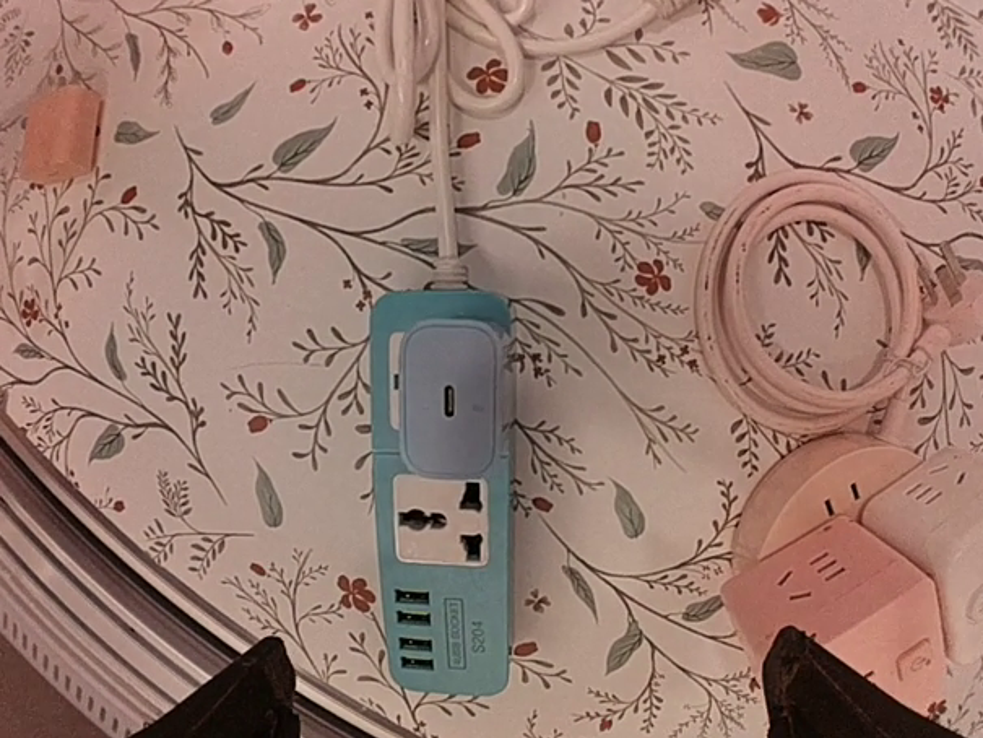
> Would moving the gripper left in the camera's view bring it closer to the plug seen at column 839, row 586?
No
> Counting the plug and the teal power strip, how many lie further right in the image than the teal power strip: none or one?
One
